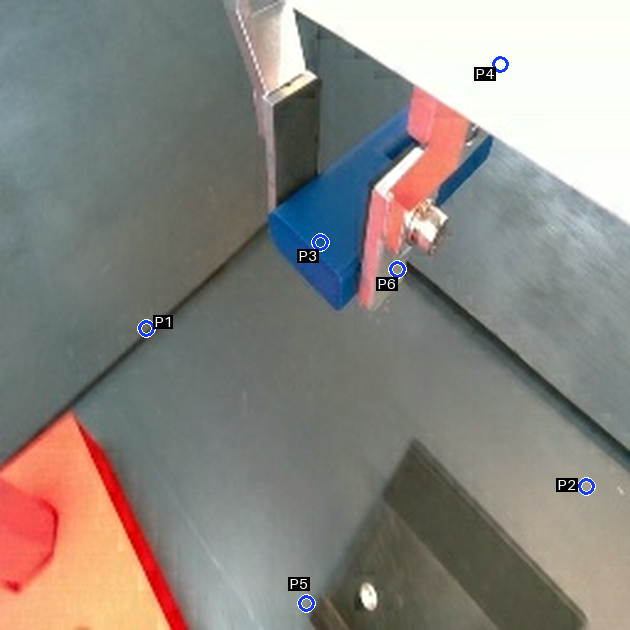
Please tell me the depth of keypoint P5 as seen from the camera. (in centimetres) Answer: around 24.8 centimetres
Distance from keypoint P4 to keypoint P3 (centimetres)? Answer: around 7.7 centimetres
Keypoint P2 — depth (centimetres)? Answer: around 28.6 centimetres
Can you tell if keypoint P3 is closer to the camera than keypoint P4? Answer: no
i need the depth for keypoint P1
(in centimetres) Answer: around 32.2 centimetres
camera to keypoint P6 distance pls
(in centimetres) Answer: around 13.3 centimetres
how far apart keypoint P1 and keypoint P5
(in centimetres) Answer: around 20.3 centimetres
